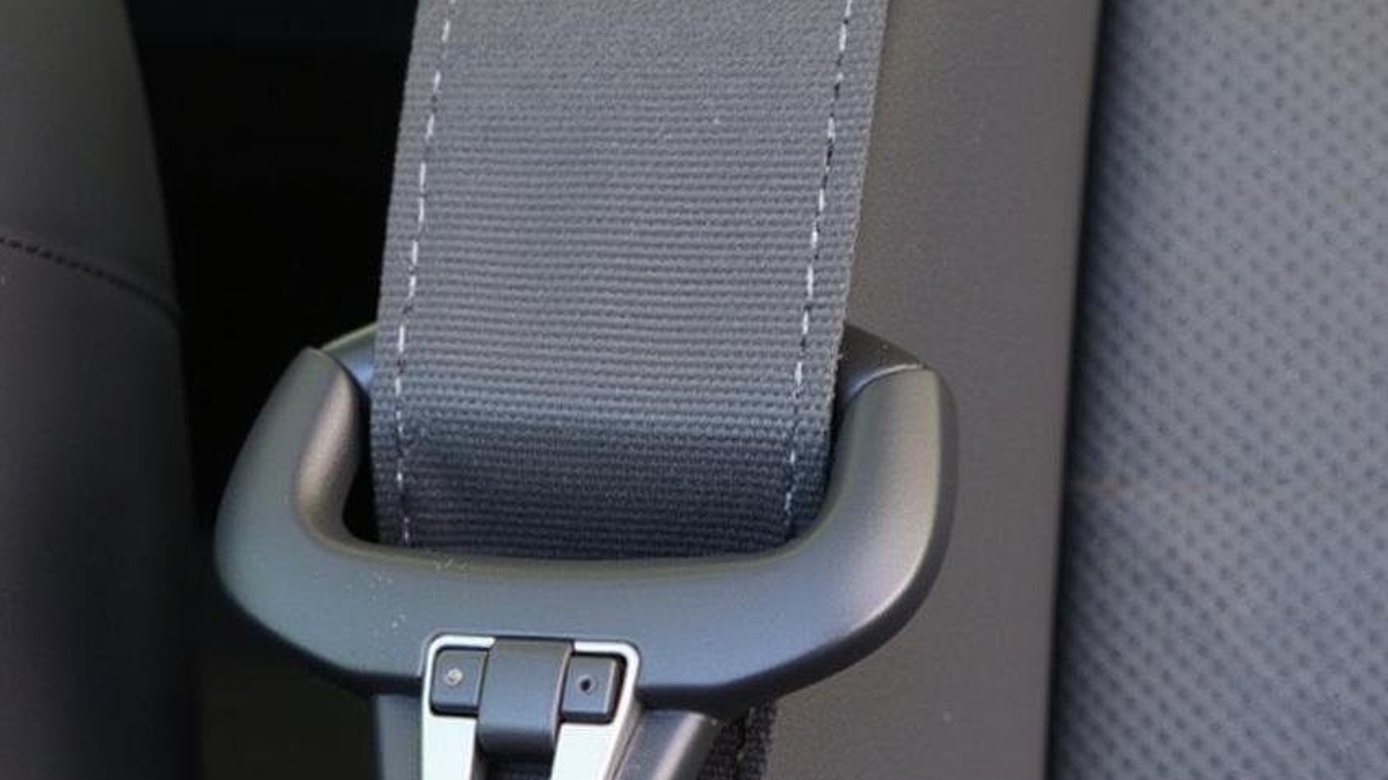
Input: How far is the seatbelt height adjuster from where the picture was taken? (in inches) Round it. Digits only.
Output: 16
